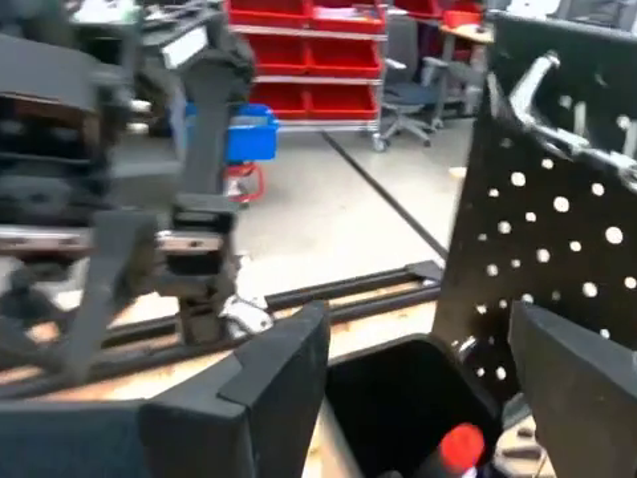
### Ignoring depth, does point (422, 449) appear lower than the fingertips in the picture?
yes

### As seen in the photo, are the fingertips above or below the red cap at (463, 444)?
above

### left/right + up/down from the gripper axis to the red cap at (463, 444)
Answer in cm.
right: 1.9 centimetres, down: 6.4 centimetres

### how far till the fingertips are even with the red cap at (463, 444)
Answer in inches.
0.8 inches

